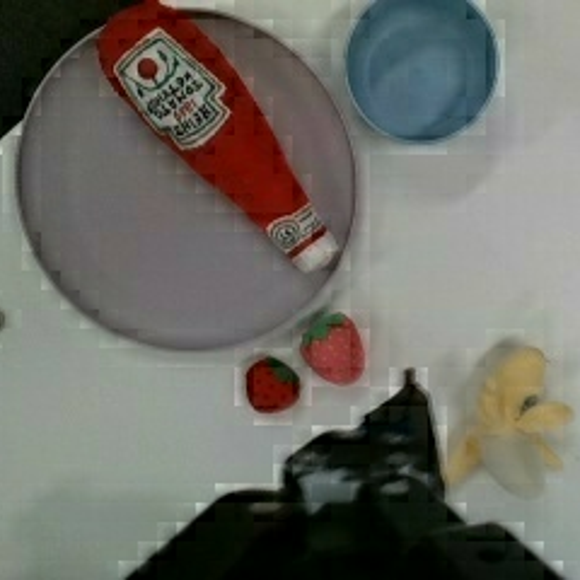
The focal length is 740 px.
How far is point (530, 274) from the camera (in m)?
0.579
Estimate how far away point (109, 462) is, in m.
0.572
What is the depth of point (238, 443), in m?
0.573
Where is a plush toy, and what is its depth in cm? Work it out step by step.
Location: (508, 419)
Edges: (499, 482), (528, 343)
Span in the image = √((528 − 499)² + (482 − 343)²) = 142 px
Actual span ≈ 10.9 cm
Distance = focal length × actual span ÷ span in the image = 740 × 10.9 ÷ 142 = 56.8 cm
